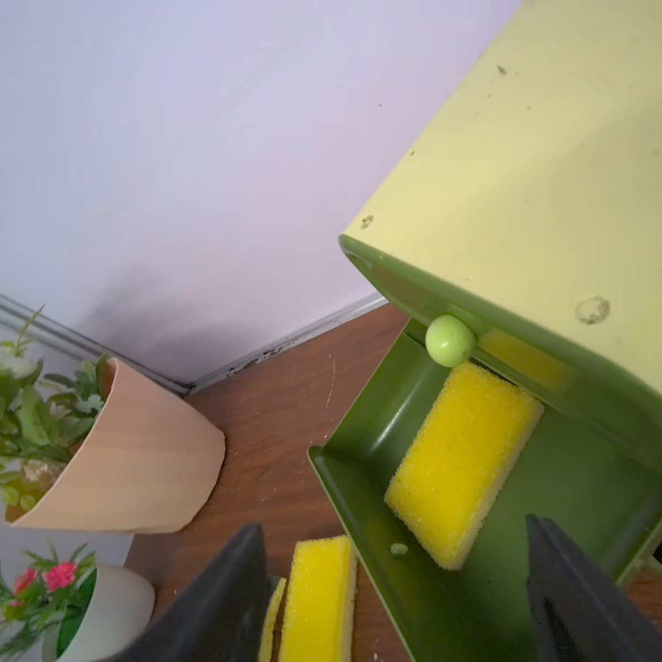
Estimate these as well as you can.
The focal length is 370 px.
Work out how far left or right the yellow sponge at (471, 437) is from the claw. Answer in a sentence.
=> The off-center distance of the yellow sponge at (471, 437) from the gripper centerline is 6.6 centimetres to the right.
how much further forward from the fingertips to the yellow sponge at (471, 437)
Answer in a sentence.
=> Along the gripper's pointing direction, the yellow sponge at (471, 437) lies ahead of the fingertips by 15.1 centimetres.
